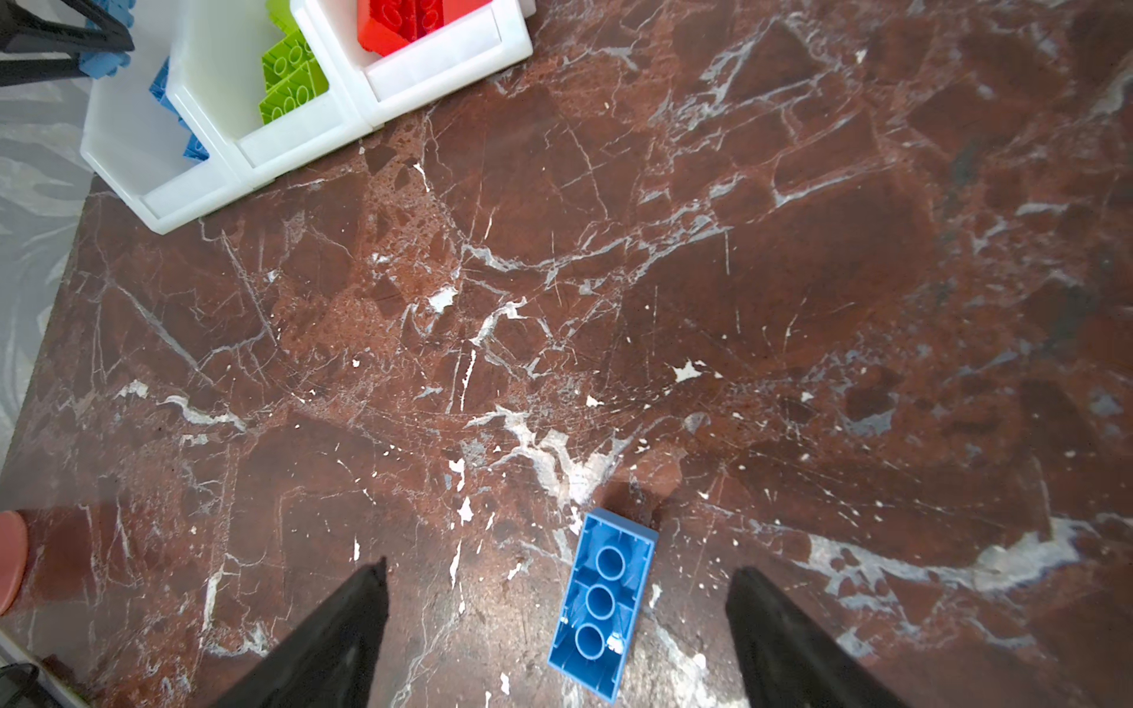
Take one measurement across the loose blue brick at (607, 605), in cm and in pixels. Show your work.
Physical span ≈ 3.2 cm
Edges: (564, 594), (637, 613)
Apparent span = √((637 − 564)² + (613 − 594)²) = 75 px
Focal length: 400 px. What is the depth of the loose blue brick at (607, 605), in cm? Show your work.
Depth = focal length × physical span / apparent span = 400 × 3.2 / 75 = 17.1 cm
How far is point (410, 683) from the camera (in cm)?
22.3
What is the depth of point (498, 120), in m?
0.27
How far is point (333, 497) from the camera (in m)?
0.27
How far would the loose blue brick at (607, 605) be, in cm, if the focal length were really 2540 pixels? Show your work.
Depth = focal length × physical span / apparent span = 2540 × 3.2 / 75 = 108.4 cm
